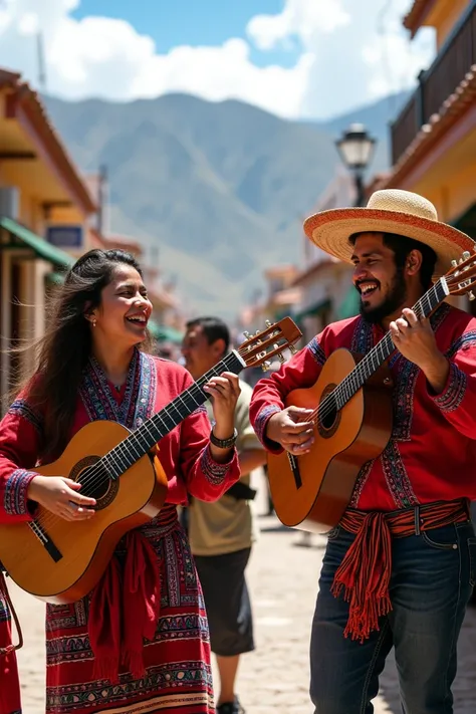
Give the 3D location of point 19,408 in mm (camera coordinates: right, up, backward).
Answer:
(-755, -177, -3779)

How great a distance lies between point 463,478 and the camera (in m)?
3.37

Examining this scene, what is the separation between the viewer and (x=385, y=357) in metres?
3.40

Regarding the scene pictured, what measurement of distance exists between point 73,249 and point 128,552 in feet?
56.9

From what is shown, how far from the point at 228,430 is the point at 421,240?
0.89m

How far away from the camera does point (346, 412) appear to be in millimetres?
3506

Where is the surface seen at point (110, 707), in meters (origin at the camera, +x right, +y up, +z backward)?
(-0.41, -1.12, -3.50)

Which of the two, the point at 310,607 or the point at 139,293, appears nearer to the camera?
the point at 139,293

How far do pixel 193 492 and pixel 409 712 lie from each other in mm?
988

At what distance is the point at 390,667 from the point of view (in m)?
6.46

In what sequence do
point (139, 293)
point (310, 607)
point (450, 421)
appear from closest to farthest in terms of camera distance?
point (450, 421) < point (139, 293) < point (310, 607)

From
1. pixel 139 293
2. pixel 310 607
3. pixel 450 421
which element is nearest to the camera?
pixel 450 421

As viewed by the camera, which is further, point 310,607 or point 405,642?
point 310,607

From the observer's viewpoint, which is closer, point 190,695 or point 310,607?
point 190,695

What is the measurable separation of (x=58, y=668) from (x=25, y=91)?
859cm

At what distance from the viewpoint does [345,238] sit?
12.8 feet

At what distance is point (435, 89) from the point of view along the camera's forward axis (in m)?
12.5

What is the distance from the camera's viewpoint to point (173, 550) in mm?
3660

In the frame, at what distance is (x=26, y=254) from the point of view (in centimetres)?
1462

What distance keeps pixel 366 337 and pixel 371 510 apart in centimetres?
59

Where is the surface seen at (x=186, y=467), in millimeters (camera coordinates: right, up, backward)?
(-179, -382, -3779)

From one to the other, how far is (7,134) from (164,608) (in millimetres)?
9668

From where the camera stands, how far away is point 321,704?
3.46 metres
